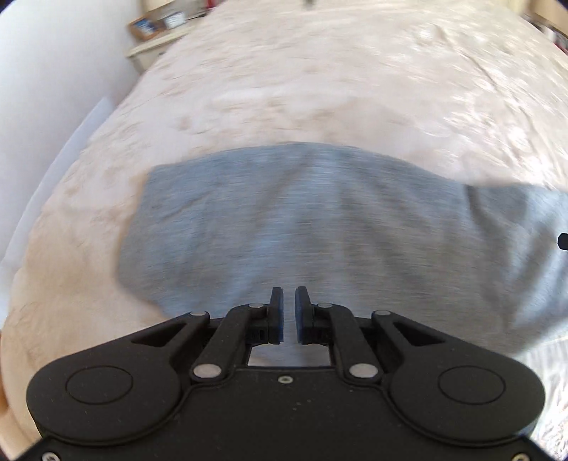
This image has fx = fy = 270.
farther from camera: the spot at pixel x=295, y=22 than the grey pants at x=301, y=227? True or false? True.
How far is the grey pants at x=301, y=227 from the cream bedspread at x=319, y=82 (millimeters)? 293 millimeters.
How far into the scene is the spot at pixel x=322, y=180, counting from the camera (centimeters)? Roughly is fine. 26 centimeters.
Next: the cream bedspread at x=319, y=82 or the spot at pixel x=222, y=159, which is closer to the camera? The spot at pixel x=222, y=159.
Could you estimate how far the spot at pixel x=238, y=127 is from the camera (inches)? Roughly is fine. 14 inches.
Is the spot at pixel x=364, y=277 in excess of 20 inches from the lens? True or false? False.
